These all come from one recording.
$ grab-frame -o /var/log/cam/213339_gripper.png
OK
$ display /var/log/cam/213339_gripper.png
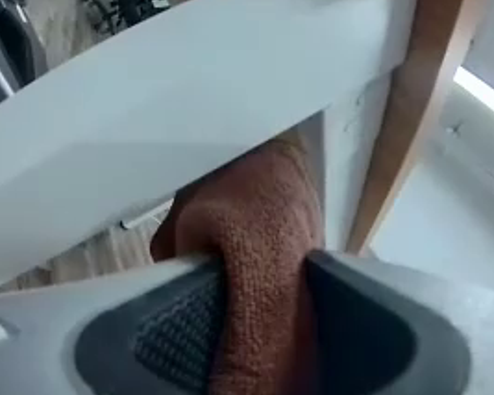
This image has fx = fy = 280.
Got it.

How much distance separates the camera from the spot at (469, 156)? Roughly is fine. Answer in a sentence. I'd estimate 2.9 m.
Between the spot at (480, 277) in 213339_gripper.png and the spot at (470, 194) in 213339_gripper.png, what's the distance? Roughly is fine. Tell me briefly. Estimated: 1.0 m.
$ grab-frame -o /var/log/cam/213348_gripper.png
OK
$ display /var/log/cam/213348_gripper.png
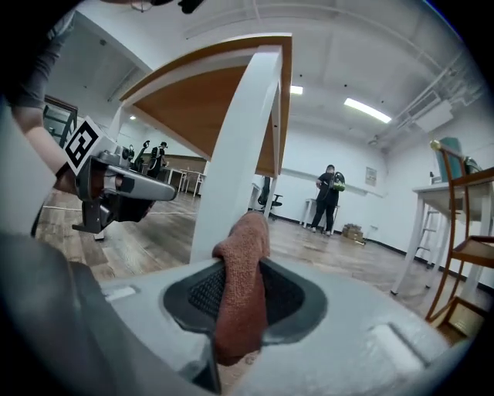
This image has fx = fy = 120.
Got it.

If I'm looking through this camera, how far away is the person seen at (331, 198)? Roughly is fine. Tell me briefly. 2.2 m, roughly.
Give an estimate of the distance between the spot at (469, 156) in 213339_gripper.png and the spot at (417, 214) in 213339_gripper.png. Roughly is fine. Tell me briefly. Approximately 1.1 m.
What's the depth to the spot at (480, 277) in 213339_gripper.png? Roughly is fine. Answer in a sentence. It's roughly 2.5 m from the lens.
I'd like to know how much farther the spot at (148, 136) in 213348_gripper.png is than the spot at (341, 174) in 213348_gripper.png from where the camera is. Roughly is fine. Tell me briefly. 2.7 m more distance.
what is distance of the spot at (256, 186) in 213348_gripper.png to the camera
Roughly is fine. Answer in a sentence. I'd estimate 2.8 m.
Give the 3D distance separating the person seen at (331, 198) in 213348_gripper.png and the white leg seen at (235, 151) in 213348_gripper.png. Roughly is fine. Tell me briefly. Around 2.8 m, point to point.
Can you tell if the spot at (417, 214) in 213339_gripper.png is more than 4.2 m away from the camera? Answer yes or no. No
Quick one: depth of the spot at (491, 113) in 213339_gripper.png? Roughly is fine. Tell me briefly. Looks like 2.4 m.
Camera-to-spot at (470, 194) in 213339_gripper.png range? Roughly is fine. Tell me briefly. Roughly 2.8 m from the viewpoint.
